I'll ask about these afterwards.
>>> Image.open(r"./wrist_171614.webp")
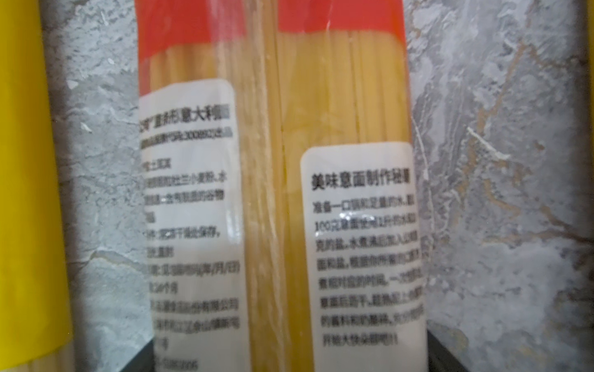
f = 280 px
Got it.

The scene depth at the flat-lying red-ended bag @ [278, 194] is 64 millimetres.
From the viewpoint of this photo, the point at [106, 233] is 103 millimetres away.
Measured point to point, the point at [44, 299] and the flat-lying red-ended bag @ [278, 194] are 91 millimetres apart.
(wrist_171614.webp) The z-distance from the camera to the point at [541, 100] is 99 millimetres.
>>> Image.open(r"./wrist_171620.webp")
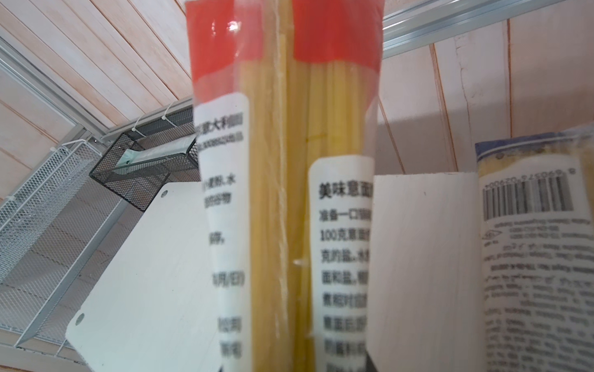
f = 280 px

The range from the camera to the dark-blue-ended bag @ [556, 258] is 106 millimetres.
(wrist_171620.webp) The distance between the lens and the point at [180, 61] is 440 millimetres.
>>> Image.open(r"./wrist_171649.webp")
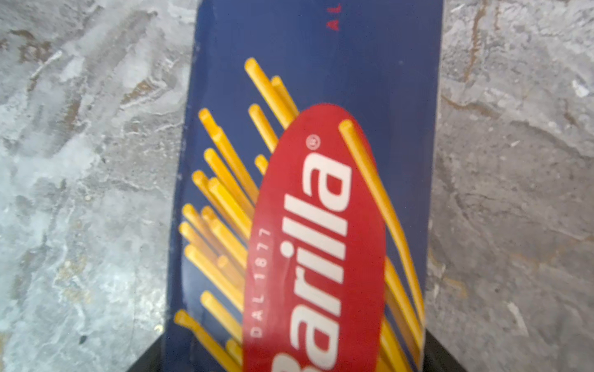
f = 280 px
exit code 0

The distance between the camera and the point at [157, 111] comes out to 106 millimetres.
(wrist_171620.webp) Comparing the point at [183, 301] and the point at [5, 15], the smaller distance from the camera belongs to the point at [183, 301].
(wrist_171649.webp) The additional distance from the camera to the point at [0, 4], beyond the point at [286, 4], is 31 millimetres.
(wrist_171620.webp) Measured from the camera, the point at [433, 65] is 320 millimetres away.
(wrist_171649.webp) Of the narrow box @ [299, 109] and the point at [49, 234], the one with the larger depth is the point at [49, 234].
